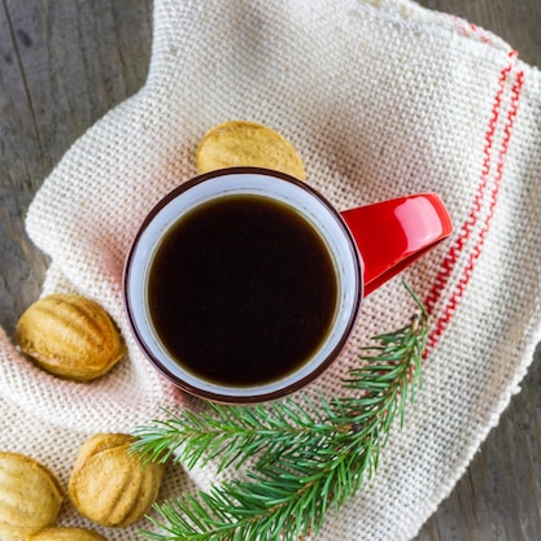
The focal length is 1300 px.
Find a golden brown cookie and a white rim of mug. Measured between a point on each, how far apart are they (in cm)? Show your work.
Golden brown cookie: at (70, 337), depth: about 50.2 cm
White rim of mug: at (227, 188), depth: about 46.6 cm
Gap across the image: about 8.6 cm
Depth gap = 50.2 - 46.6 = 3.6 cm
Distance = sqrt(gap across the image^2 + depth gap^2) = sqrt(8.6^2 + 3.6^2) = 9.3 cm
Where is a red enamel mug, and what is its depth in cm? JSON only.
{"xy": [261, 279], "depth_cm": 46.7}
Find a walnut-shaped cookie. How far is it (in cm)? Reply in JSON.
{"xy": [113, 481], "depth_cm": 50.0}
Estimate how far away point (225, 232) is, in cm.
46.8
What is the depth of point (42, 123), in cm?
54.4
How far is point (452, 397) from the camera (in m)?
0.527
